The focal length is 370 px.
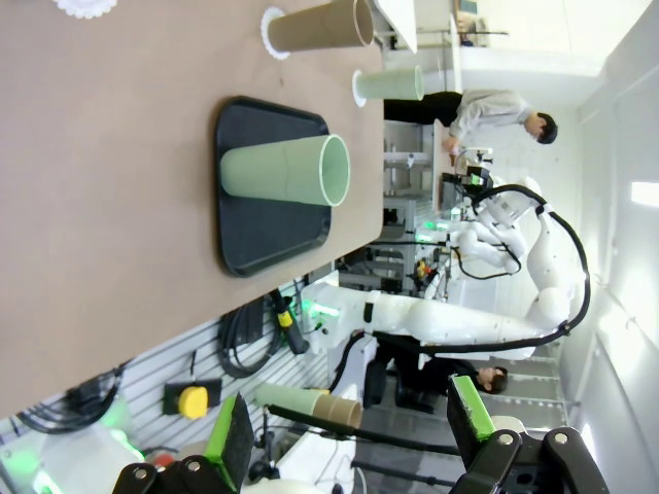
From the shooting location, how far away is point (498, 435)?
0.294ft

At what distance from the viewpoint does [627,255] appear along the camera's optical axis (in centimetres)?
271.5

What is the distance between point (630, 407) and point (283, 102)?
3229 mm

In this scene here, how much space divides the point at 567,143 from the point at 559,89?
1.115 metres

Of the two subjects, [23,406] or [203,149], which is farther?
[203,149]

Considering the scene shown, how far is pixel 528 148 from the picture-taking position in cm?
460.7

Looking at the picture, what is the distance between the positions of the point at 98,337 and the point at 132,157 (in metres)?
0.193

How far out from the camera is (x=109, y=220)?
340mm

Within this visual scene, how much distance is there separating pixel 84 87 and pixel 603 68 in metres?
4.413

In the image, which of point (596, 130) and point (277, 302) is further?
point (596, 130)

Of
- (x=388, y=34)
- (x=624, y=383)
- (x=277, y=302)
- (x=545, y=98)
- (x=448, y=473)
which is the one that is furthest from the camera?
(x=545, y=98)

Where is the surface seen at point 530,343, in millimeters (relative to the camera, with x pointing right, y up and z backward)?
(493, -219, -810)

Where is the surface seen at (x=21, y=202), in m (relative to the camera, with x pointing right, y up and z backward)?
(-0.268, 0.045, -0.245)

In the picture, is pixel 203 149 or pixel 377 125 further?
pixel 377 125

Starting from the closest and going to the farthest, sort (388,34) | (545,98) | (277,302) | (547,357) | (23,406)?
(23,406)
(277,302)
(388,34)
(545,98)
(547,357)

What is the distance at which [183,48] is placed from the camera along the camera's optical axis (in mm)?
392

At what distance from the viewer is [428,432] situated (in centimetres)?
353.1

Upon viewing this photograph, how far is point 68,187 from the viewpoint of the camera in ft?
0.953

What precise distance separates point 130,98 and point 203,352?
1.657 feet

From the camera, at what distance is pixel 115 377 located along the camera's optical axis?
18.79 inches

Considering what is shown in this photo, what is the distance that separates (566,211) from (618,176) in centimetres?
161.5

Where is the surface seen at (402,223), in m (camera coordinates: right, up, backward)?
(0.512, 0.211, -2.605)

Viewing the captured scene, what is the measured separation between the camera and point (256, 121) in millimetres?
547
